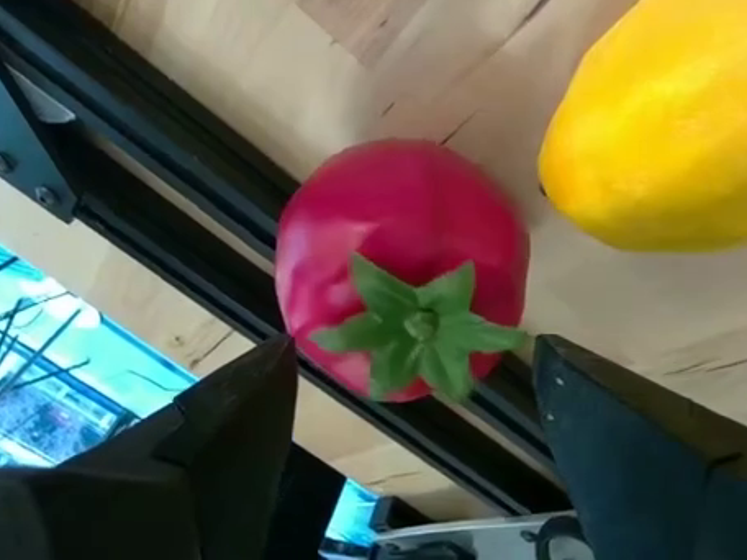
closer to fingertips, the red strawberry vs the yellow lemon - the red strawberry
